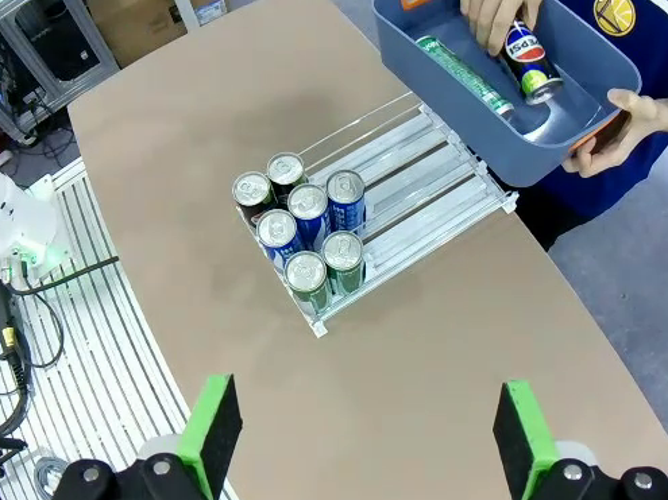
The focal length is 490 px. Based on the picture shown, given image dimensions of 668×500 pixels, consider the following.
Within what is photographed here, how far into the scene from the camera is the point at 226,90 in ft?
2.864

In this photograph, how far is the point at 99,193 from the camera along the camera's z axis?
2.684 ft

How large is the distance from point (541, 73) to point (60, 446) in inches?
39.81

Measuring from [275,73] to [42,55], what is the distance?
63.59 inches

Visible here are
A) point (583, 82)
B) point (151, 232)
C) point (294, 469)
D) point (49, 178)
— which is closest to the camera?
point (583, 82)

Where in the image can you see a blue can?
[522,58]

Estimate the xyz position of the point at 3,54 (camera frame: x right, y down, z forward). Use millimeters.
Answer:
(-1525, -891, 1732)

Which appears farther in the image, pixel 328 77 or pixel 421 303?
pixel 328 77

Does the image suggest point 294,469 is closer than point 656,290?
Yes

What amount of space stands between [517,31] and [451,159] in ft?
1.023

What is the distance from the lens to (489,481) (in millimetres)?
613

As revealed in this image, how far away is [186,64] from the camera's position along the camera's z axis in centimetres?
90.5

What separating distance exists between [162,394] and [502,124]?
0.714 meters

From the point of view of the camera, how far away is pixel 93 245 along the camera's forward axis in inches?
36.73

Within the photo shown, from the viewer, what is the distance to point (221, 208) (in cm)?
78.7

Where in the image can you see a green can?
(460, 74)

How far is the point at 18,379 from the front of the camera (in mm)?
815

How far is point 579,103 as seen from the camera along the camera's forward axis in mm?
519

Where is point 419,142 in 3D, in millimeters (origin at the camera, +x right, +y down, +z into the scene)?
(143, -184, 803)
